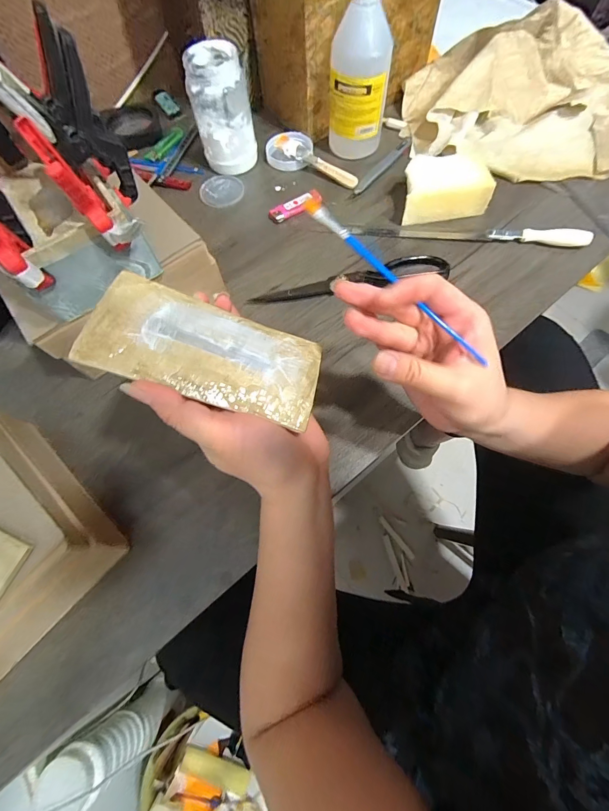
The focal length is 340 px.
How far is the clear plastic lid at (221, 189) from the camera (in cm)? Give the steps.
Endpoints: (198, 191), (244, 191)
Physical size ≈ 6.8 cm
Apparent size = 244 - 198 = 46 px
Distance from the camera = focal length · physical size / apparent size = 340 · 6.8 / 46 = 50.3 cm
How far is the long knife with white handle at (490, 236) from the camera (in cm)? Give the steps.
Endpoints: (354, 234), (594, 237)
Physical size ≈ 31.3 cm
Apparent size = √((594 - 354)² + (237 - 234)²) = 240 px
Distance from the camera = focal length · physical size / apparent size = 340 · 31.3 / 240 = 44.3 cm
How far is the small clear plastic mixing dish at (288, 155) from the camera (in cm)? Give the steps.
Endpoints: (265, 151), (313, 151)
Physical size ≈ 7.3 cm
Apparent size = 313 - 265 = 48 px
Distance from the camera = focal length · physical size / apparent size = 340 · 7.3 / 48 = 51.7 cm
